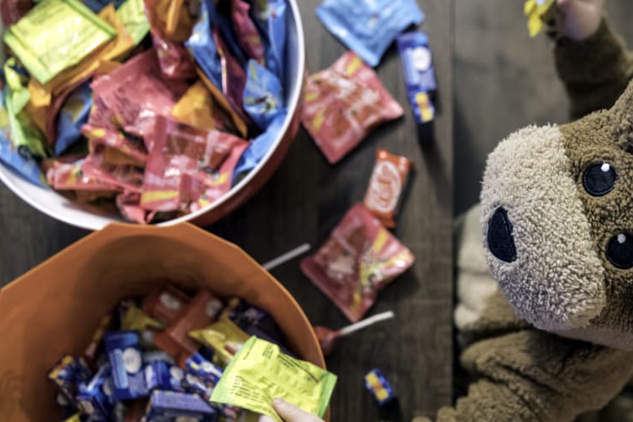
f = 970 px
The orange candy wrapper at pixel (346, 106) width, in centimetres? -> 6.8
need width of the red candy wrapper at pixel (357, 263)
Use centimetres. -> 6.1
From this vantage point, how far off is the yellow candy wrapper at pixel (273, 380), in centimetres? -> 64.9
